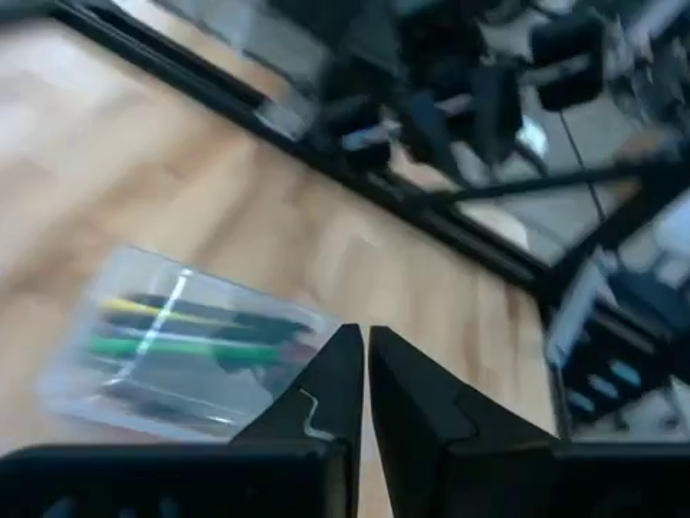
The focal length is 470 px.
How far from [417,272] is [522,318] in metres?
0.162

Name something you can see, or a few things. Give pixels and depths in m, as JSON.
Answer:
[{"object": "pens", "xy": [189, 330], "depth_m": 0.365}]

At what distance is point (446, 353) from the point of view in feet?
1.631

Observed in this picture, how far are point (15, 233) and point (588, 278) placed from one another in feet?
2.061

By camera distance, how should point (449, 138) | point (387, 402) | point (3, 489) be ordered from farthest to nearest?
point (449, 138), point (387, 402), point (3, 489)

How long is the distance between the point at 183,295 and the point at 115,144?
7.93 inches

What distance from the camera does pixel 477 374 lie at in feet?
1.634

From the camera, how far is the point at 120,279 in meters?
0.366

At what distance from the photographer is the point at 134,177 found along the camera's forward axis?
17.83 inches

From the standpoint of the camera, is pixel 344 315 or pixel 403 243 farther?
pixel 403 243

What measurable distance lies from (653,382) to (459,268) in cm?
32.8

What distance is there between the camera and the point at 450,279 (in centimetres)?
59.8

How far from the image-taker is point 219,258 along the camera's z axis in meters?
0.434

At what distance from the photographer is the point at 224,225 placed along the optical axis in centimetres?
46.9

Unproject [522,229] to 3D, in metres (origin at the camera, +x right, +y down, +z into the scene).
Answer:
(0.287, -0.048, 0.769)

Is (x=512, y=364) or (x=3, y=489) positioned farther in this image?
(x=512, y=364)

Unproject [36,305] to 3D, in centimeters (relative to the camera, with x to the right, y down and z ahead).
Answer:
(-22.0, 3.3, 32.0)

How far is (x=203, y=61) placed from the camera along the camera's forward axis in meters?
0.629
